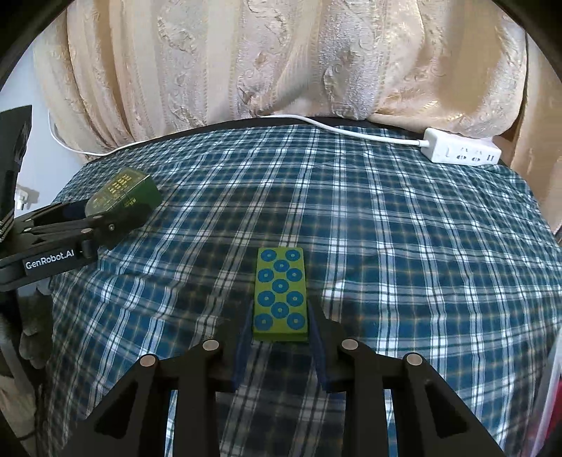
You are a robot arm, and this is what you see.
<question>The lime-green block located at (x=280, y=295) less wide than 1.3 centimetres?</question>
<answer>Nope</answer>
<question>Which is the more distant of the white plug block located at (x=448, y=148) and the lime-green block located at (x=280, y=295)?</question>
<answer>white plug block</answer>
